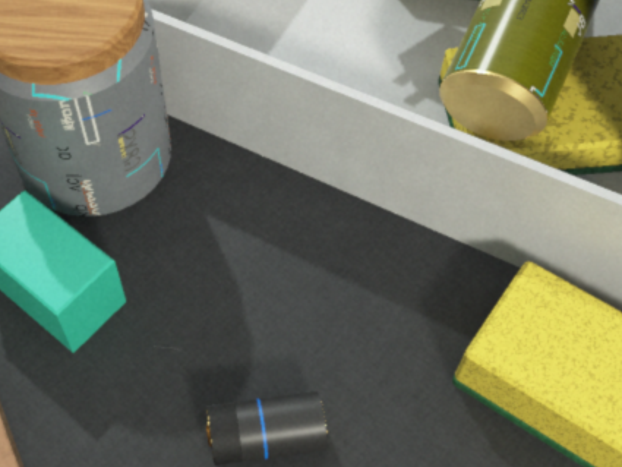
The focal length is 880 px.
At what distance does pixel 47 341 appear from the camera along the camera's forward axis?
1.379ft

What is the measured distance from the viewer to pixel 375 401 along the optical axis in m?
0.41

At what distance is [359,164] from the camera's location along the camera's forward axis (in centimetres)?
45.1

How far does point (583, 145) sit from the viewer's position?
462mm

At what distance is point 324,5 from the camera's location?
0.54 metres

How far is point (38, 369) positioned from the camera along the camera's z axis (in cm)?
41.3

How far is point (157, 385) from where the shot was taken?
0.41m

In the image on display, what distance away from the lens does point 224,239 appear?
45.6cm
